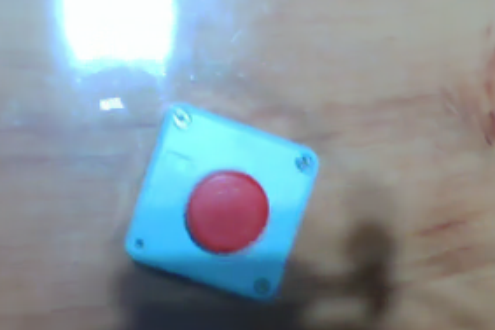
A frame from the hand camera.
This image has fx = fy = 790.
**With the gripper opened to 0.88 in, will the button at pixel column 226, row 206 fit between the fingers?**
Nope.

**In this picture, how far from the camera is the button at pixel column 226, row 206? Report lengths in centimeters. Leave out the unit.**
33.1

